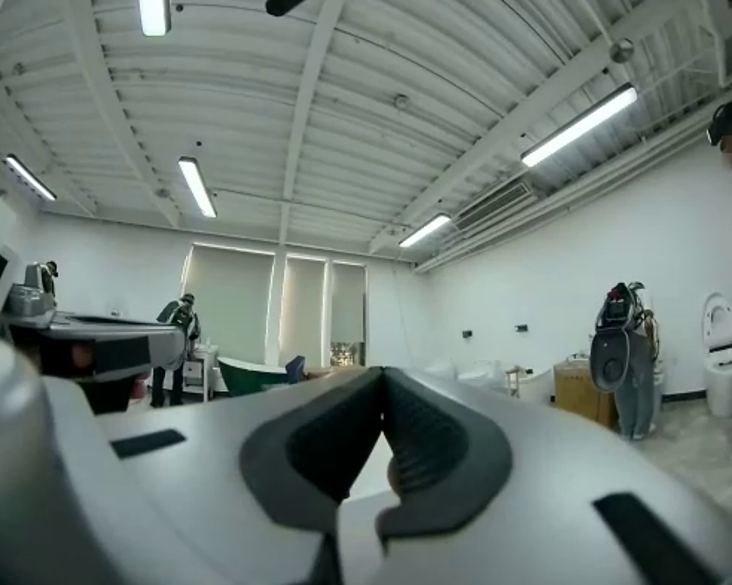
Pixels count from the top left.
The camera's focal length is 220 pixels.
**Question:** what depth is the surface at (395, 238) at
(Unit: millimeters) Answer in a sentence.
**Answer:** The camera is separated from the surface at (395, 238) by 4272 mm.

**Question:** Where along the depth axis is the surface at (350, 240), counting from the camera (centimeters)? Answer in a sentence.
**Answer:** Measured from the camera, the surface at (350, 240) is 445.9 cm away.

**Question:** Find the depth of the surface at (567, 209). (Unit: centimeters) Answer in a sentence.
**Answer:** Looking through the camera, the surface at (567, 209) is about 215.5 cm away.

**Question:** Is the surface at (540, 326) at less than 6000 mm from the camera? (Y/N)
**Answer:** Y.

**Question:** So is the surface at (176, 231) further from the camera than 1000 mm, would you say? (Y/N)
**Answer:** Y.

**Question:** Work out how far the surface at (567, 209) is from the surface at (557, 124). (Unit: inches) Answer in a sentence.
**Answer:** The real-world distance between the surface at (567, 209) and the surface at (557, 124) is approximately 49.4 in.

